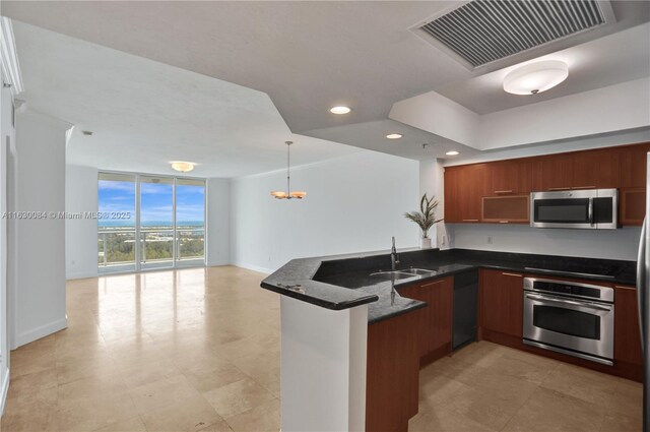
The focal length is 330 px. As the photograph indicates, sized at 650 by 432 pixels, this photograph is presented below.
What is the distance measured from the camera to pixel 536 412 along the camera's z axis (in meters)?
2.49

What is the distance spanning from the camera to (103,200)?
8664 millimetres

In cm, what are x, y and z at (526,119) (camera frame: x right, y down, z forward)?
(224, -107, 363)

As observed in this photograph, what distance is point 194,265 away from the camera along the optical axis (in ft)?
33.6

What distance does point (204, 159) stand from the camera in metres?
6.98

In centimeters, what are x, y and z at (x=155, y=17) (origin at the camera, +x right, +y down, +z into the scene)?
(-71, -83, 136)

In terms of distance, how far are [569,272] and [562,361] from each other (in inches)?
36.1

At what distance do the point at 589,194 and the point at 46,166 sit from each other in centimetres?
637

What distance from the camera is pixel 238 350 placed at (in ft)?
12.2

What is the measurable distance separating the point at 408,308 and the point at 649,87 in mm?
2974

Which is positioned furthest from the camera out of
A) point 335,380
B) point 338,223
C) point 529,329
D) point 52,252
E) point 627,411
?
point 338,223

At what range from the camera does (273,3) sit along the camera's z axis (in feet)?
4.23

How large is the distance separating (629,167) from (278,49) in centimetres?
353

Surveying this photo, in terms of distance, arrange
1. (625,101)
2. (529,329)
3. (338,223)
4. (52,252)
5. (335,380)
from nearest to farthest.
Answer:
1. (335,380)
2. (625,101)
3. (529,329)
4. (52,252)
5. (338,223)

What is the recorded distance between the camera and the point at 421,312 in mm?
2625

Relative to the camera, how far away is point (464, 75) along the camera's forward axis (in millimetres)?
1953

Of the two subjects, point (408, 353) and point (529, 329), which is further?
point (529, 329)

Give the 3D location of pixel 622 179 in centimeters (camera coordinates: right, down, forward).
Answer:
(291, -36, 320)

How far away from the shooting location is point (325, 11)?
135 centimetres

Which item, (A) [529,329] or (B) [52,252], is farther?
(B) [52,252]

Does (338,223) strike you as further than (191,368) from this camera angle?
Yes

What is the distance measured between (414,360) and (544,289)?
222 centimetres

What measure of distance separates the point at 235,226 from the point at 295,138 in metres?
6.11
